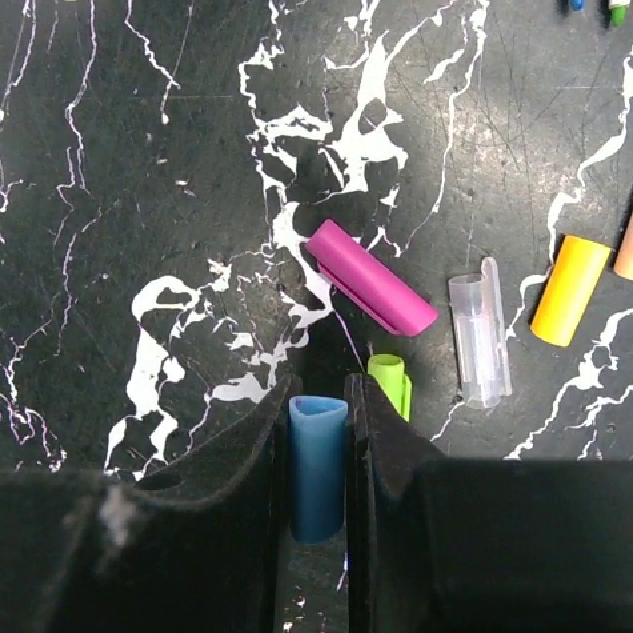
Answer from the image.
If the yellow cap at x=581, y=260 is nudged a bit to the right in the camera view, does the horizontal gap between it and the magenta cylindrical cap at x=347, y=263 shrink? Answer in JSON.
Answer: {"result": "no"}
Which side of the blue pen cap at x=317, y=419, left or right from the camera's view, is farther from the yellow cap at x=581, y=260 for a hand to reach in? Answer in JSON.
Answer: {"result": "left"}
